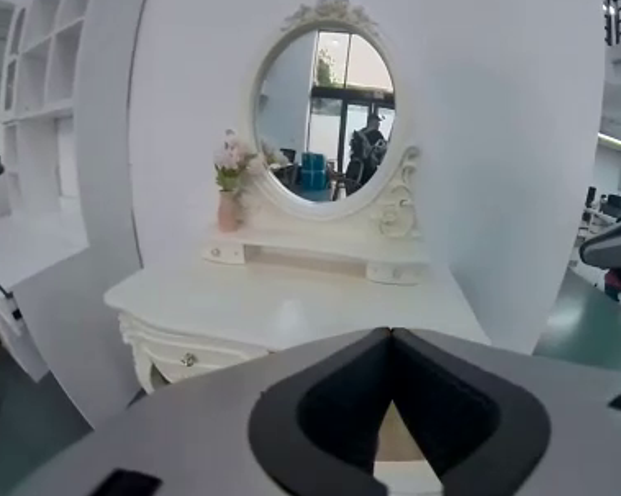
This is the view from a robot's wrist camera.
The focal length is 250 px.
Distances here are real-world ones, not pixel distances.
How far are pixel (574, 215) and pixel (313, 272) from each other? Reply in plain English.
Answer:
My estimate is 102.9 centimetres.
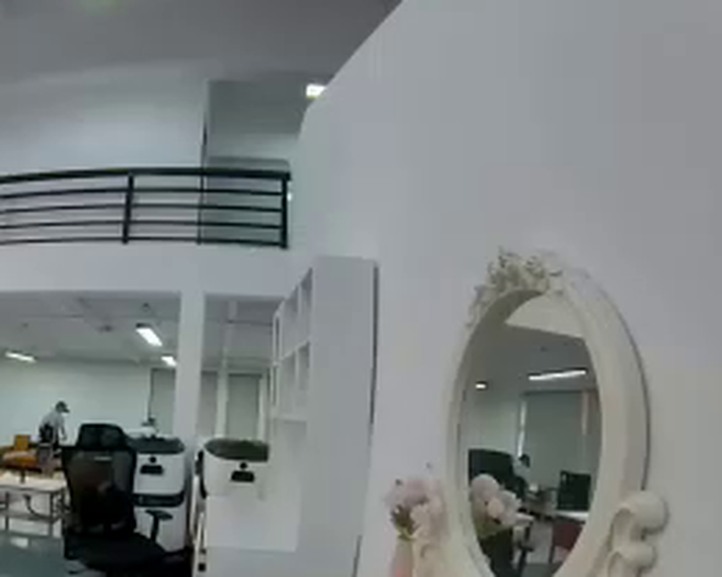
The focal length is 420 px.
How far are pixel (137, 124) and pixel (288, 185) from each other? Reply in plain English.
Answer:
My estimate is 170.5 centimetres.
